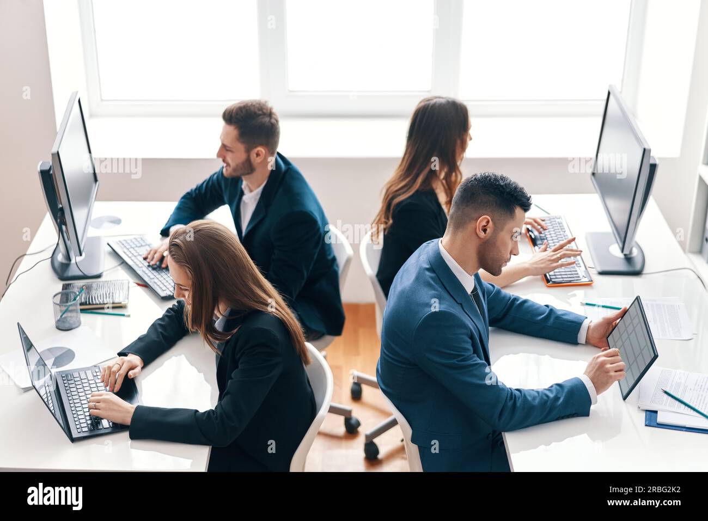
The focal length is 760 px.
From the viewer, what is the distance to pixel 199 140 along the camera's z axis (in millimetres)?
3928

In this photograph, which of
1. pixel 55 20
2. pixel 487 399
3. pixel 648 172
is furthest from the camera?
pixel 55 20

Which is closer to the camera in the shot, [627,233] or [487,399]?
[487,399]

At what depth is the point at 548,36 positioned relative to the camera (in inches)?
159

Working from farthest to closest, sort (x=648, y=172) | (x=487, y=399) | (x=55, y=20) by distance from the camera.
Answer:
(x=55, y=20)
(x=648, y=172)
(x=487, y=399)

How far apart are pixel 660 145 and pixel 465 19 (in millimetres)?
1175

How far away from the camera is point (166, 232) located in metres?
3.02

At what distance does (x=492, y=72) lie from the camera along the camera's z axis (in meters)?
4.10

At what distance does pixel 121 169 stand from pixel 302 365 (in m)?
2.09

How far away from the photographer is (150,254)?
112 inches

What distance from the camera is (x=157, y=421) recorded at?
1962 millimetres

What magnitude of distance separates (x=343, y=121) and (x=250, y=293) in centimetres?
223

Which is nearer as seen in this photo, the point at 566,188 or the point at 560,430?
the point at 560,430

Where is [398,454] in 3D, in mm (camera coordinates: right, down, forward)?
(180, 776, 3061)

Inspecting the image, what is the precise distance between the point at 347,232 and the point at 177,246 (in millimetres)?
1982

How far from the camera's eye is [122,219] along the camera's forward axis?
126 inches

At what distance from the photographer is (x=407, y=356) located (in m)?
2.07

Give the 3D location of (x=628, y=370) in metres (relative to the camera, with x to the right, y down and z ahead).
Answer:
(0.75, 0.30, 2.10)

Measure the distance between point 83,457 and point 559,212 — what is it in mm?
2149

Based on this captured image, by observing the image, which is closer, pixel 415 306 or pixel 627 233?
pixel 415 306

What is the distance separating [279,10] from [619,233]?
6.88 ft

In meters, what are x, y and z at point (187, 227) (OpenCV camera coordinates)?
(-0.45, -0.09, 2.08)

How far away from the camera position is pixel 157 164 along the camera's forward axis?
3.79 metres
